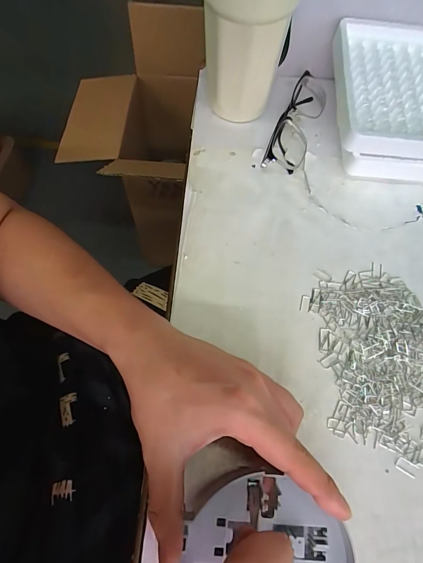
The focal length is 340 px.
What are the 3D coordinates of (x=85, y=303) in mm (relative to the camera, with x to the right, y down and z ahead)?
(-95, 17, 254)

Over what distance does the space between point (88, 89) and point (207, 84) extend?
588 mm

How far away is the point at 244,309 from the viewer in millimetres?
296

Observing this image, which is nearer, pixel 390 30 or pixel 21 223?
pixel 21 223

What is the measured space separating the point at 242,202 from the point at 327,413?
20.7 cm

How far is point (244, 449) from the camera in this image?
0.819 feet

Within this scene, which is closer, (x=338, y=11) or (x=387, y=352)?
(x=387, y=352)

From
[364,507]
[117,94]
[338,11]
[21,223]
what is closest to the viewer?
[364,507]

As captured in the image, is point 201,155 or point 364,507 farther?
point 201,155

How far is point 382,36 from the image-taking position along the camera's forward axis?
1.202 ft

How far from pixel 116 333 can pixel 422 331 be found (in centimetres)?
25.3

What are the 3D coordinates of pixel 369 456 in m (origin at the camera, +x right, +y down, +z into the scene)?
(0.118, 0.131, 0.251)

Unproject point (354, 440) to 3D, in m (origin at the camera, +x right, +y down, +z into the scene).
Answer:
(0.108, 0.120, 0.255)

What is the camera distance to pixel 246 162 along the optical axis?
360 mm

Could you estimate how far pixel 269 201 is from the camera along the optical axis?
342 mm

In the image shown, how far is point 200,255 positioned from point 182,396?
0.471 feet

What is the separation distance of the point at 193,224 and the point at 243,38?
178 mm

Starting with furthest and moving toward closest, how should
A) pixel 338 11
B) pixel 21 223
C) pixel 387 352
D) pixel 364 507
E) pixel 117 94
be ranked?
pixel 117 94
pixel 338 11
pixel 21 223
pixel 387 352
pixel 364 507

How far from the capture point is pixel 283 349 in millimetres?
281

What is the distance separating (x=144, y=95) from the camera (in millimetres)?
898

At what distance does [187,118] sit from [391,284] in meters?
0.785

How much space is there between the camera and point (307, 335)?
28.8 cm

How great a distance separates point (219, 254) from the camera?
315mm
